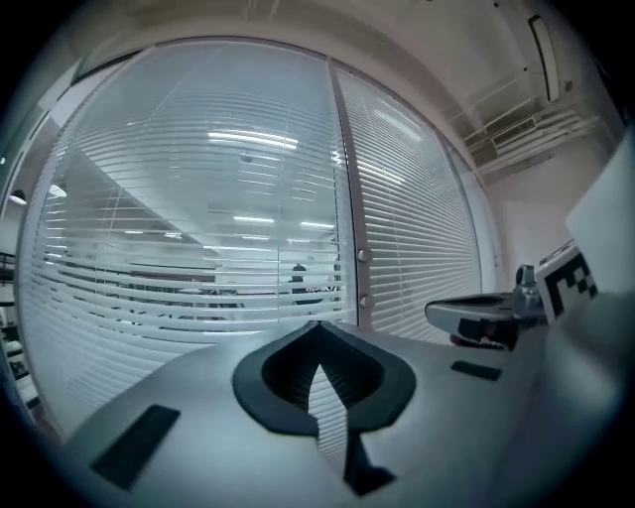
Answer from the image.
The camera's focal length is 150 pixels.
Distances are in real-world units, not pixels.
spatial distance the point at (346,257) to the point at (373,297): 10.4 cm
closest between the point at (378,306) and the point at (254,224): the point at (254,224)
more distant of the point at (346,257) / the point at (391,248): the point at (391,248)
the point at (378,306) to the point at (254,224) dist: 30.5 cm
